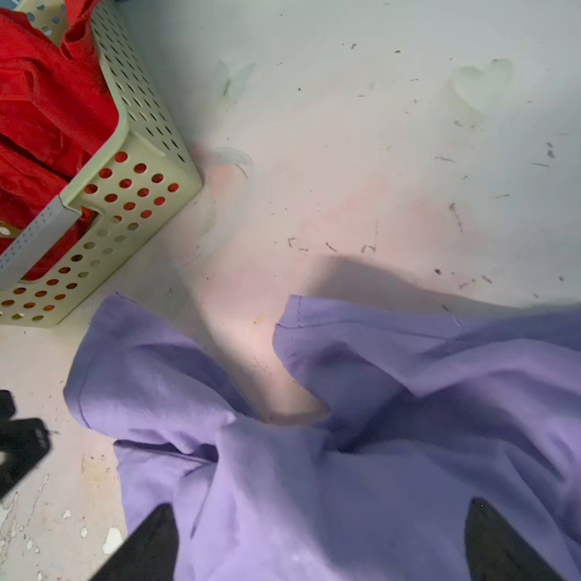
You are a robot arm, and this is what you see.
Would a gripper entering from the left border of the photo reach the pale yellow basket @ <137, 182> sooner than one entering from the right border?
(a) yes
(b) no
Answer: (a)
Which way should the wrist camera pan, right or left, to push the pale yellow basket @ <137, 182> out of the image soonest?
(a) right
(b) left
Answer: (a)
